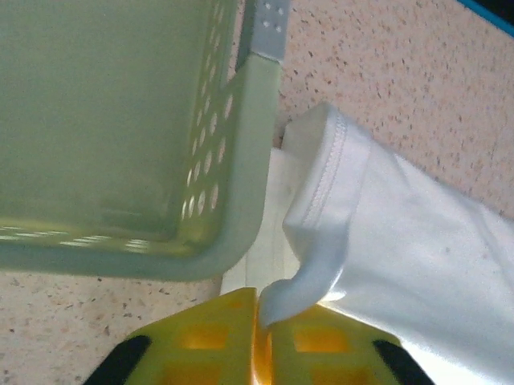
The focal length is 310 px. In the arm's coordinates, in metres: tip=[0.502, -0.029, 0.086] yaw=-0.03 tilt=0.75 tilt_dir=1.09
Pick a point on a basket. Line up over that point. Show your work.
Basket: pixel (134, 151)
Spot straight below the gripper: (209, 284)
Error right in the image ≈ -0.040 m
Error up in the image ≈ 0.064 m
Image right, in the arm's axes = (cos(yaw), sin(yaw)) = (cos(-0.03), sin(-0.03)) = (1.000, -0.030)
Image up, in the arm's axes = (-sin(yaw), cos(yaw)) = (0.030, 1.000)
Move = error right * image right + error up * image up = -0.040 * (1.000, -0.030) + 0.064 * (0.030, 1.000) = (-0.038, 0.065) m
Goal = tip + move = (0.502, -0.029) + (-0.038, 0.065) = (0.464, 0.036) m
Length of the move = sqrt((-0.038)^2 + 0.065^2) = 0.075 m
Already lined up (within 0.02 m)? 0.075 >= 0.02, so no
